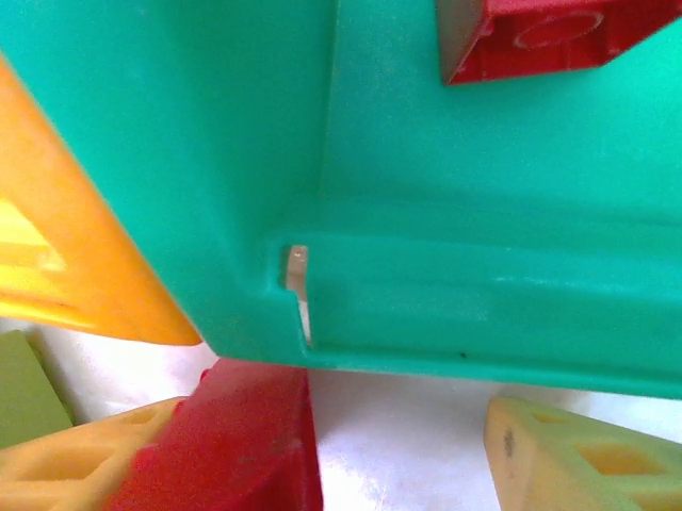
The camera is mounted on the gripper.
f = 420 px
Prompt: How far does the camera sit from the red brick at <234, 437>? In centimeters, please.
Response: 6.1 cm.

Prompt: If I drew a straight line from the orange-yellow bin at <75, 245> to the lime brick at <16, 389>, how long would it be? In centimeters, please.
Response: 7.1 cm.

Prompt: How far is the point at <497, 100> from where the picture was taken? In centimeters, please.
Response: 8.6 cm.

Prompt: Report the depth value at the orange-yellow bin at <75, 245>. In centimeters, please.
Response: 4.7 cm.

Prompt: Tell me the distance from the viewpoint to the lime brick at <16, 389>. In centimeters, please.
Response: 9.4 cm.

Prompt: At what distance from the camera does the point at <81, 460> appear? In centimeters, please.
Response: 7.1 cm.

Prompt: How far off is the point at <609, 208> from whoever took this picture? In centimeters, please.
Response: 8.8 cm.

